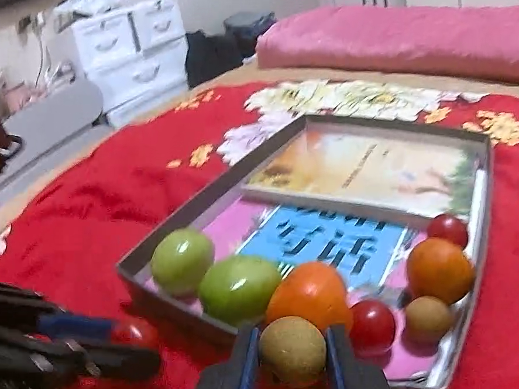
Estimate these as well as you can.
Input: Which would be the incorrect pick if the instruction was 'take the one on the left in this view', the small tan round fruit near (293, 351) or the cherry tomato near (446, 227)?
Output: the cherry tomato
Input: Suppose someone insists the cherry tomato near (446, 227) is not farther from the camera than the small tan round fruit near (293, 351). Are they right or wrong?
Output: wrong
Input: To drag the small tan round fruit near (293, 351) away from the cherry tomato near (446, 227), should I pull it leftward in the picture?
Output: yes
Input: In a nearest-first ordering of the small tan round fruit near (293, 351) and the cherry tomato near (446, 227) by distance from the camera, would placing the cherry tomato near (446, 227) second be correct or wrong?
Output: correct
